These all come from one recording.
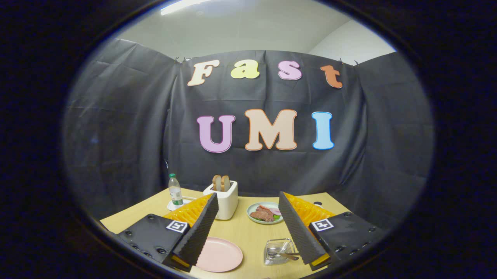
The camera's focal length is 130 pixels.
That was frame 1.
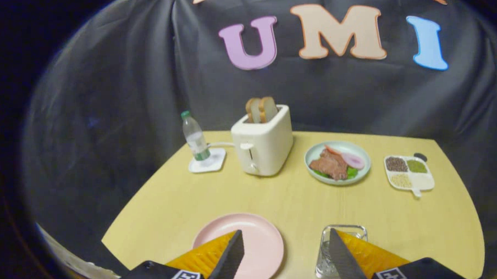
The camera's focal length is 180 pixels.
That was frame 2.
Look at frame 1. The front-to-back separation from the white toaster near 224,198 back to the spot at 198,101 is 42.4 centimeters.
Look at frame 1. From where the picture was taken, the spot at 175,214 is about 7.8 centimeters away.
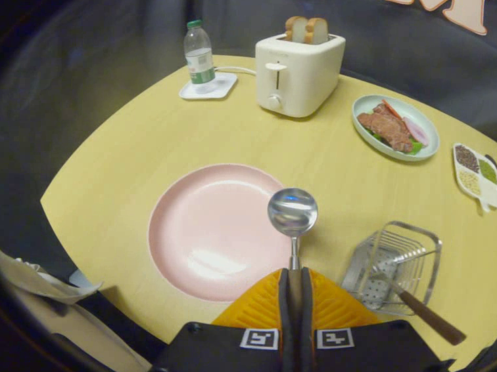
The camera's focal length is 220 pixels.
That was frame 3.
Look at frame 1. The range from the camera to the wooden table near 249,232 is 40.5 centimeters.
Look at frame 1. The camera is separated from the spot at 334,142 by 77.1 centimeters.
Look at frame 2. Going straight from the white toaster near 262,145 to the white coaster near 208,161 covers 26.4 centimeters.
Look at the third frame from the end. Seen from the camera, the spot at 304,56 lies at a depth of 79.0 centimeters.
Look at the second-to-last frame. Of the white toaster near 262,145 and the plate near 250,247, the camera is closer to the plate.
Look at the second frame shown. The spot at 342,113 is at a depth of 67.4 centimeters.
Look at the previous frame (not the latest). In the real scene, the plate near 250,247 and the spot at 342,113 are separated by 65.9 centimeters, point to point.
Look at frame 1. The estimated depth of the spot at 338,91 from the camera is 75.4 centimeters.
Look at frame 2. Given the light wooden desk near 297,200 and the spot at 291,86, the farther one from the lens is the spot at 291,86.
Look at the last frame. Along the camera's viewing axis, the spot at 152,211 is 28.6 centimeters out.
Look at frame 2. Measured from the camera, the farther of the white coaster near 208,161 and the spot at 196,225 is the white coaster near 208,161.
